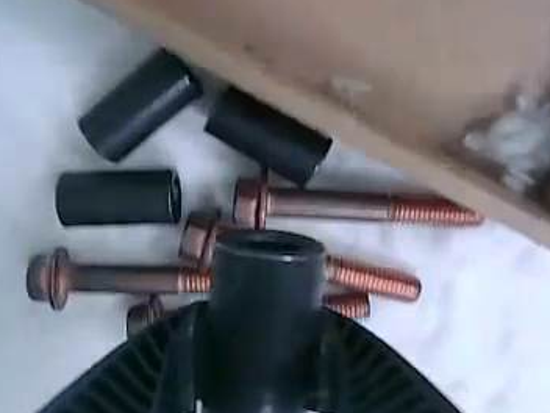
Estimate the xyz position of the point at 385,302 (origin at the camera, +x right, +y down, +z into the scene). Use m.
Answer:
(0.035, 0.031, 0.224)

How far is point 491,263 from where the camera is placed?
0.721 ft

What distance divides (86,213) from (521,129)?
128mm

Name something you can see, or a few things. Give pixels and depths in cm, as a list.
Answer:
- black cylindrical sleeve [261, 376]: 12.2 cm

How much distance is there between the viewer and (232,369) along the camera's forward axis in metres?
0.12

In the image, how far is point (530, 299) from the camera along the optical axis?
0.730ft

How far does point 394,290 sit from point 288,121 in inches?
2.45

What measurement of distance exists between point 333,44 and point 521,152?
62 mm

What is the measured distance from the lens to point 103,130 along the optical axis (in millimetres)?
199

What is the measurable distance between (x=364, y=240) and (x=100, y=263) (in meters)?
0.08

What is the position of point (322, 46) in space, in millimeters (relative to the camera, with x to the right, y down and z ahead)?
(14, -45, 200)

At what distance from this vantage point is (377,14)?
0.20 m

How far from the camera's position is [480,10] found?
0.652 ft

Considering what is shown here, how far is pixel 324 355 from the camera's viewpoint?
4.84 inches

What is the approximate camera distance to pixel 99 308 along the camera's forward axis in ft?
0.74
